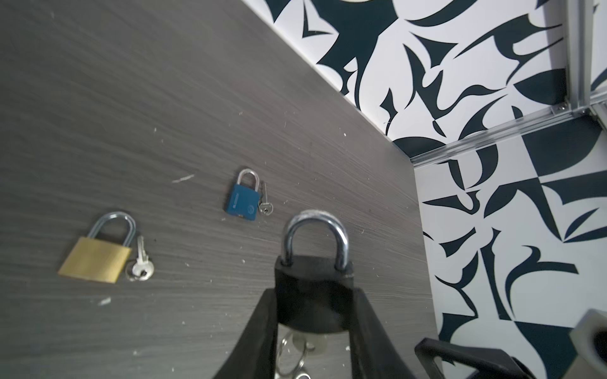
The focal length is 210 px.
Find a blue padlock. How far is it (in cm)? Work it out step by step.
Position in the image: (243, 204)
Endpoints: (239, 216), (252, 170)
Size in pixels = √((252 − 239)² + (216 − 170)²) = 48 px
Real size ≈ 6.4 cm
Depth = focal length × real size ÷ size in pixels = 210 × 6.4 ÷ 48 = 28.0 cm
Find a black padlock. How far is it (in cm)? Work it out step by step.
Position in the image: (315, 283)
Endpoints: (274, 272), (352, 270)
Size in pixels = √((352 − 274)² + (272 − 270)²) = 78 px
Real size ≈ 3.1 cm
Depth = focal length × real size ÷ size in pixels = 210 × 3.1 ÷ 78 = 8.3 cm
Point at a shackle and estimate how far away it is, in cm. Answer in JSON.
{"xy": [327, 217], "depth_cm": 8.1}
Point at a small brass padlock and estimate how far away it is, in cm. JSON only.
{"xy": [95, 261], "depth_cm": 17.0}
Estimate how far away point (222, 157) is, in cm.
27.8
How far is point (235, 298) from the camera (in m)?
0.243
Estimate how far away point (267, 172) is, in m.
0.321
